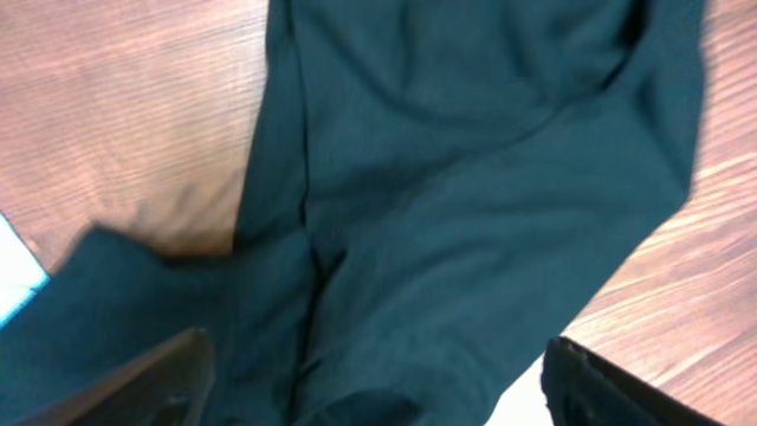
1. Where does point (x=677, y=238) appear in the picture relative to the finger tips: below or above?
Above.
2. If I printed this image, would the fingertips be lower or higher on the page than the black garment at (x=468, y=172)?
Lower.
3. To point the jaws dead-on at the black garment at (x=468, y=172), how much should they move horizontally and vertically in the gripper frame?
Right by 0.064 metres, down by 0.022 metres.
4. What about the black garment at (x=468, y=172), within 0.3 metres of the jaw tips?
Yes.
